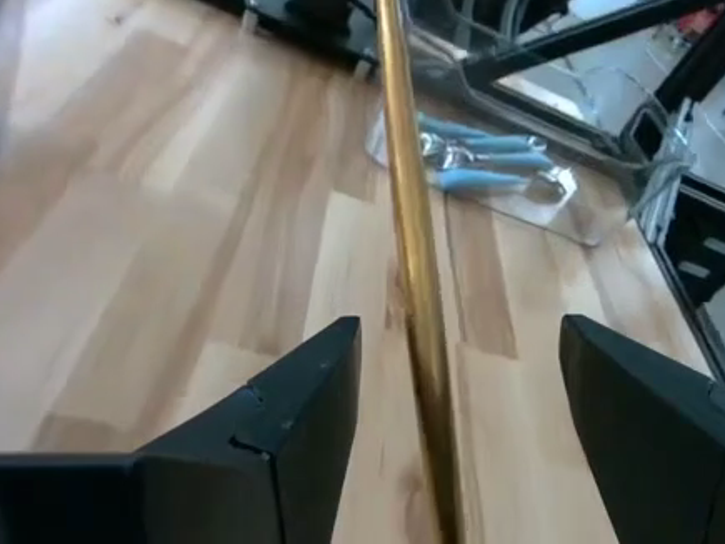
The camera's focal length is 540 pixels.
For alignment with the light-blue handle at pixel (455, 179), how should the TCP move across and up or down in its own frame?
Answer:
right by 2.0 centimeters / down by 4.1 centimeters
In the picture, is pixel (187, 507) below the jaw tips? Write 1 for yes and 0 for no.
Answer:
1
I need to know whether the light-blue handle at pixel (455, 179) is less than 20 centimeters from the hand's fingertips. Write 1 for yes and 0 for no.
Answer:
0
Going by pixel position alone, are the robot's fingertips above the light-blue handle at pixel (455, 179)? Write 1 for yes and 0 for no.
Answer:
0
